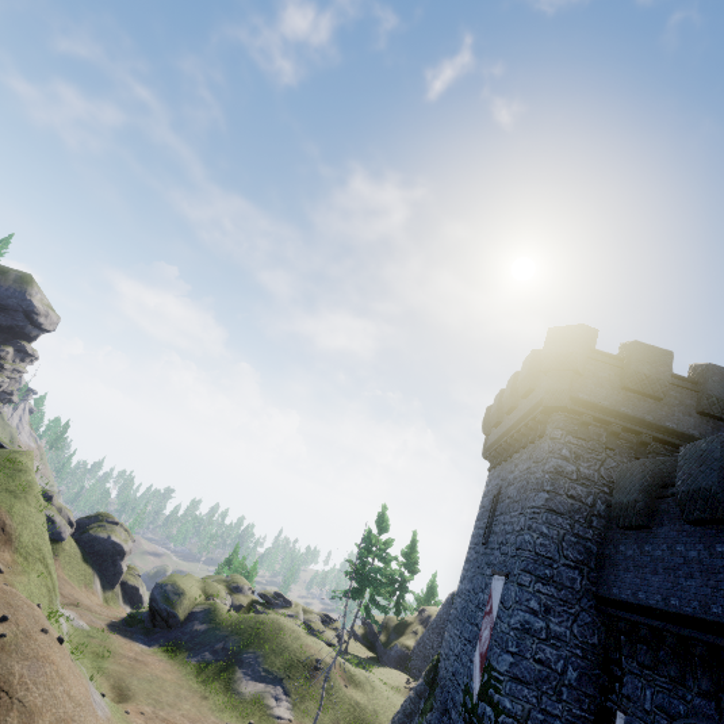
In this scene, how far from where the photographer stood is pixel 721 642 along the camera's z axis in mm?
8123

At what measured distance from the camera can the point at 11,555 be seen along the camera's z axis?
58.4 ft

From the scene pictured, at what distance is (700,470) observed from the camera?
9.49 meters

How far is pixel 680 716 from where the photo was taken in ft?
29.6

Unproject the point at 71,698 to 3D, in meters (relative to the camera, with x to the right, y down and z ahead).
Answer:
(-8.09, 9.41, 12.11)

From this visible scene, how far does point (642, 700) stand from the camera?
33.7 ft

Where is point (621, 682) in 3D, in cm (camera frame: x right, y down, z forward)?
(690, 851, 1123)

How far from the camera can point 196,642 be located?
2462 centimetres

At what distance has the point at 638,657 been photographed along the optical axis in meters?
11.0

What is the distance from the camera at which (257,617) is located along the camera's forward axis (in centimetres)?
2616

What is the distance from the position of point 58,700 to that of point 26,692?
3.57 feet

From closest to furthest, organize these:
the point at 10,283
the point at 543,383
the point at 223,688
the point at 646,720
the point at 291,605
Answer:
the point at 646,720, the point at 543,383, the point at 223,688, the point at 291,605, the point at 10,283

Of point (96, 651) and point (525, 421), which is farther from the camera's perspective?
point (96, 651)

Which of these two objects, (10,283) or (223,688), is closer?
(223,688)

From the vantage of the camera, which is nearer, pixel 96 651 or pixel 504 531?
pixel 504 531

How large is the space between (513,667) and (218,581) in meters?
32.0

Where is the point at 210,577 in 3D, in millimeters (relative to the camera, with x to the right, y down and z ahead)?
(-13983, 20023, 40178)

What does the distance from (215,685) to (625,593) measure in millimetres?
19197

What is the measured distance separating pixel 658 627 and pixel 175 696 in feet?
62.9

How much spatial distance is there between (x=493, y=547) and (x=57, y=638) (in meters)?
15.5

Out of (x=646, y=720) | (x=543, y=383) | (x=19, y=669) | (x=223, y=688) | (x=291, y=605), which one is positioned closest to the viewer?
(x=646, y=720)

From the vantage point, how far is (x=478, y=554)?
1979 cm

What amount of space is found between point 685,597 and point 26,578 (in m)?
22.2
